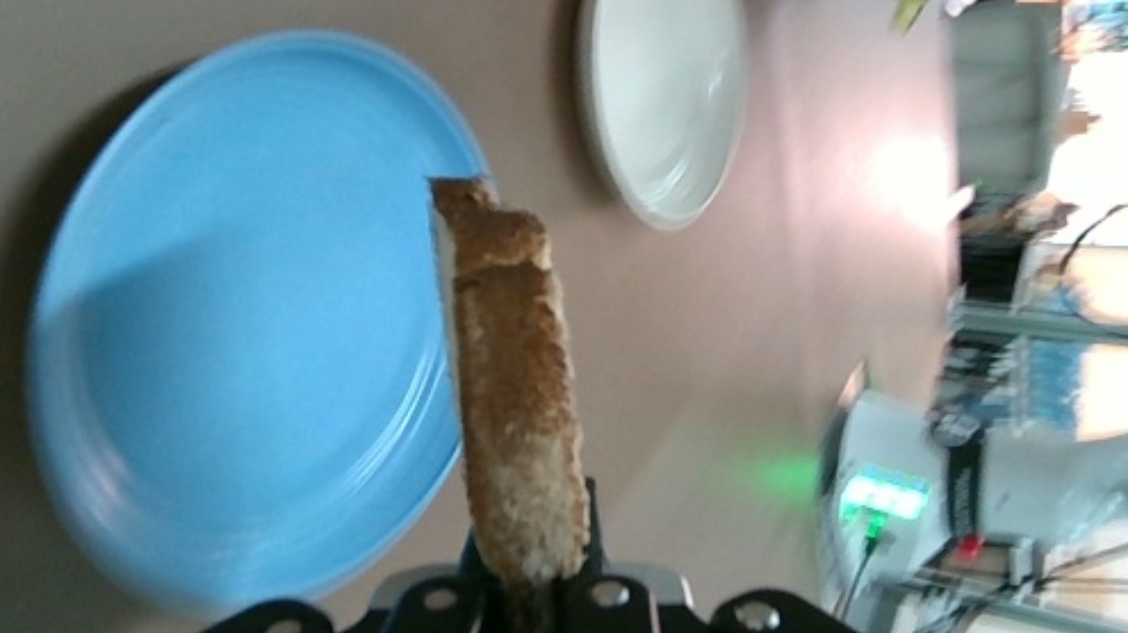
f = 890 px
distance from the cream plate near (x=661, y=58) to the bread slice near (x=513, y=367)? Around 47.6 cm
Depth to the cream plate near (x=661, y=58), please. Around 58.6 cm
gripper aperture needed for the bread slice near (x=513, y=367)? Around 1.7 cm
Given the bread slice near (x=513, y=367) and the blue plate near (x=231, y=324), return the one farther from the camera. The blue plate
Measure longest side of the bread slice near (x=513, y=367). Around 6.4 cm
